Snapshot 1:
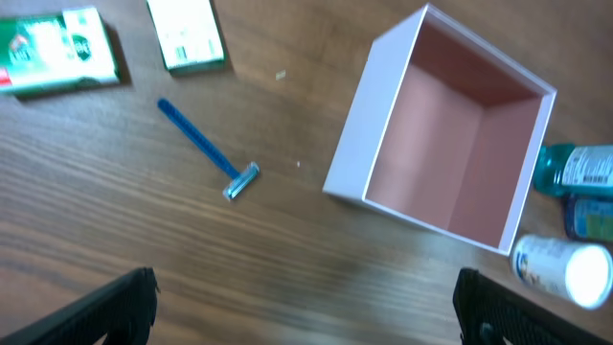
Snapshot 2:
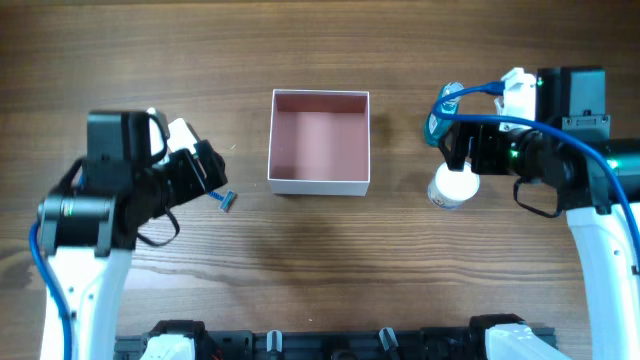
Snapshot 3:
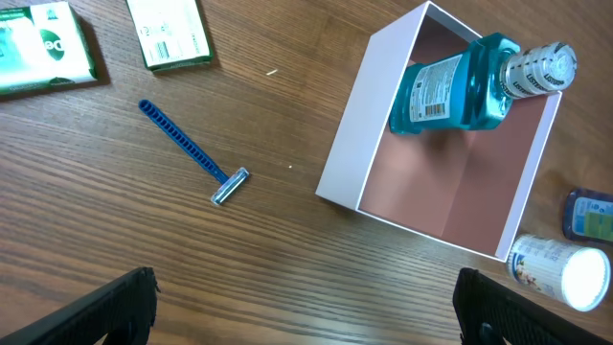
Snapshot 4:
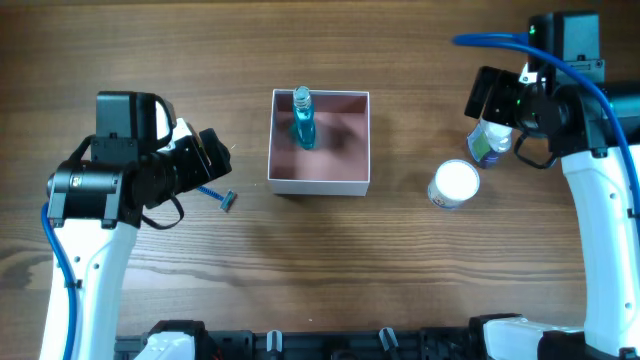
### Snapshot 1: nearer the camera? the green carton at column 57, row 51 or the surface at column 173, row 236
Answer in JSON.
{"answer": "green carton at column 57, row 51"}

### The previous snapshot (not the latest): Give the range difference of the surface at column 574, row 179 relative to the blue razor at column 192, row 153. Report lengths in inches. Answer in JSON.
{"answer_in": 7.4}

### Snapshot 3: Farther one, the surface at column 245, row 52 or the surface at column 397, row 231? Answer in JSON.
{"answer": "surface at column 397, row 231"}

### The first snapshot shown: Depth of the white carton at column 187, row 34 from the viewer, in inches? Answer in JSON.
{"answer_in": 11.0}

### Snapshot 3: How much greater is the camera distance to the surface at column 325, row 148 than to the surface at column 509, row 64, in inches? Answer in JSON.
{"answer_in": 4.5}

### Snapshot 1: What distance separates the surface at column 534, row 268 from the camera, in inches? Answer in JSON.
{"answer_in": 16.4}

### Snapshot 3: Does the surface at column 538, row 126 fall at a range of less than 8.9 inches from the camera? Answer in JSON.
{"answer": false}

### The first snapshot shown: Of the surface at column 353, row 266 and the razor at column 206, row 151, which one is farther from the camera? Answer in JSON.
{"answer": "surface at column 353, row 266"}

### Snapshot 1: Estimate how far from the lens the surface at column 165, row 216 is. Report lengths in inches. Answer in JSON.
{"answer_in": 11.9}

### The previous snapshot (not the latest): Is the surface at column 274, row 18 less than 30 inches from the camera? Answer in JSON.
{"answer": true}

